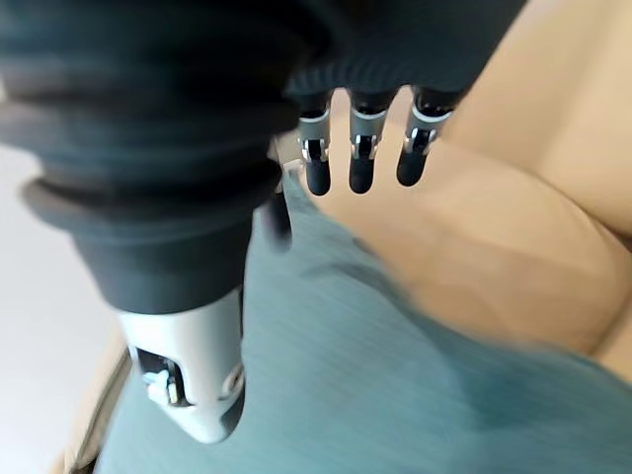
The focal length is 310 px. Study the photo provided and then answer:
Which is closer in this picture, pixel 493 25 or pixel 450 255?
pixel 493 25

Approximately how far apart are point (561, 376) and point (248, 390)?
0.614ft

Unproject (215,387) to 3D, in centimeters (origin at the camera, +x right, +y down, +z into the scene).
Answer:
(-2.5, 3.9, 9.1)

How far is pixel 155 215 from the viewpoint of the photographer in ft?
0.167

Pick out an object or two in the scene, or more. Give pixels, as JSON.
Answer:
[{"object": "blue cloth", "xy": [346, 375]}]

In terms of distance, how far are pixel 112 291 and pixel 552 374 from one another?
0.758 feet

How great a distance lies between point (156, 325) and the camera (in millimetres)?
72

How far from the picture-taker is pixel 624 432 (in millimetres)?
152

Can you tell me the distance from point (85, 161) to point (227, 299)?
42 mm

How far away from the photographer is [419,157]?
0.168m

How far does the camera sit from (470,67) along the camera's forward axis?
85mm

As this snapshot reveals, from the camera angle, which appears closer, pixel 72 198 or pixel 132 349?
pixel 72 198

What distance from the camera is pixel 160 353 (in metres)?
0.078

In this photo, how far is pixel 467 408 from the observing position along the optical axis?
0.197 meters

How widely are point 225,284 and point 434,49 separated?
7.3 cm

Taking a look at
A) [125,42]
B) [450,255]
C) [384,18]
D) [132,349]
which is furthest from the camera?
[450,255]

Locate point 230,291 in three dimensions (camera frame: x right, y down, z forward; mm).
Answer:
(-18, 10, 76)

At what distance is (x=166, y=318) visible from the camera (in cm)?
7.0
